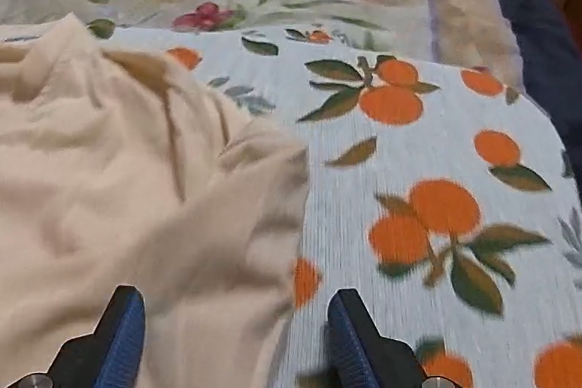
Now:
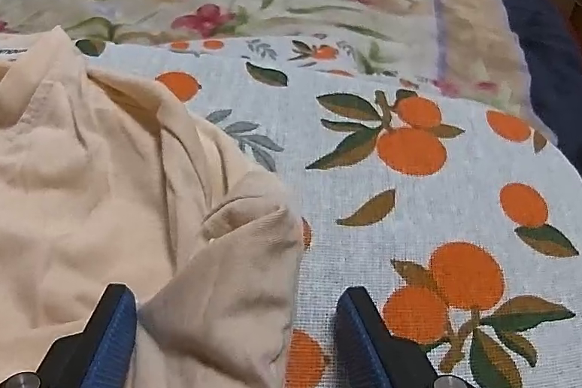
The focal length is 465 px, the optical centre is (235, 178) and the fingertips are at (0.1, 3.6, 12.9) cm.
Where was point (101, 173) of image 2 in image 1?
[115, 131]
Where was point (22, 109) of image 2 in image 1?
[42, 84]
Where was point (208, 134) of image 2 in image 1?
[210, 96]
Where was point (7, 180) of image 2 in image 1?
[31, 144]
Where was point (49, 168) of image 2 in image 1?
[68, 130]
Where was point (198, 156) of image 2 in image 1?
[201, 110]
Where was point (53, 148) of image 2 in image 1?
[72, 113]
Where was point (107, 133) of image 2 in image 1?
[119, 97]
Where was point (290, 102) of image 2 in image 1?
[281, 68]
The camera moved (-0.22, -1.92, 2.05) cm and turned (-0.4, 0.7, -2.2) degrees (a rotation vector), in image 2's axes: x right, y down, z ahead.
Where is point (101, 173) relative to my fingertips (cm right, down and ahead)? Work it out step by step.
Same point in image 1: (115, 131)
Lens distortion: small
Without the rotation = (115, 131) rotated by (0.4, -0.7, 2.2) degrees = (111, 123)
Disparity in y = 123 - 173 = -50 px
Pixels from centre = 123 - 178 = -55 px
Depth = (focal length * move down - pixels from centre * move ahead) / disparity = (465 * (-1.92) - (-55) * 2.05) / (-50) = (-892.8 - (-112.75)) / (-50) = -780.05 / (-50) = 15.6 cm
Right of the camera = (x - centre x) * depth / focal length = (101 - 235) * 15.6 / 465 = -4.5 cm
Down from the camera = (y - centre y) * depth / focal length = (173 - 178) * 15.6 / 465 = -0.2 cm
From the fingertips = (right, down, depth) - fingertips = (-4.5, -0.2, 15.6) - (0.1, 3.6, 12.9) = (-4.6, -3.8, 2.7) cm
Between the fingers? no
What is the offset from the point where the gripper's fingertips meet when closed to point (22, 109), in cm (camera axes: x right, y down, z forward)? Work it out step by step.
Same point in image 1: (42, 84)
Lens distortion: too large to triangulate
Depth by eye: about 17.0 cm
Right of the camera: about -8.5 cm
Down from the camera: about -2.8 cm
From the fingertips = (right, down, depth) - fingertips = (-8.5, -2.8, 17.0) - (0.1, 3.6, 12.9) = (-8.6, -6.4, 4.1) cm
Between the fingers? no
